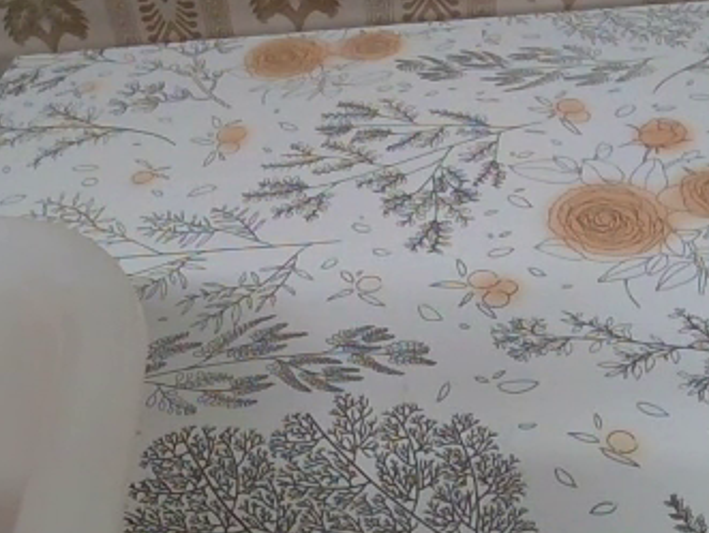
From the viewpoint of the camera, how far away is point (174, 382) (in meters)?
0.25

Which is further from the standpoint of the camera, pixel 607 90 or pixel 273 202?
pixel 607 90

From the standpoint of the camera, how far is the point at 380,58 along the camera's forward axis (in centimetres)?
38.9

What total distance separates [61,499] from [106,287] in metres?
0.04

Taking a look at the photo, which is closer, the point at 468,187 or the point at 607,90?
the point at 468,187

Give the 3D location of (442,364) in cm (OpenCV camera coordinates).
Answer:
(2.6, 2.9, 25.0)

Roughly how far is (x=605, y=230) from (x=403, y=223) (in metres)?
0.07

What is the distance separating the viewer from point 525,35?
0.39m

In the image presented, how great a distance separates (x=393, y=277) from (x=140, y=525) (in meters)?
0.11

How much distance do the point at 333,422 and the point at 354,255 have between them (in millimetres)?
71

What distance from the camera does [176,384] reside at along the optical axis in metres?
0.25

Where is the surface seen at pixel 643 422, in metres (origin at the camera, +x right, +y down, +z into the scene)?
(0.078, 0.042, 0.228)

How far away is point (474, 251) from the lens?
0.28 meters

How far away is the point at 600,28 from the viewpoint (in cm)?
38.9

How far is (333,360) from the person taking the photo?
255mm

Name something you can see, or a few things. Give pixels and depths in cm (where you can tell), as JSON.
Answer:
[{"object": "white lattice basket", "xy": [37, 416]}, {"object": "flowered table", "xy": [513, 416], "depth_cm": 23.4}]

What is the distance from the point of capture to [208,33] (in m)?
0.46

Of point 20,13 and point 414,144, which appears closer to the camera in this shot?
point 414,144
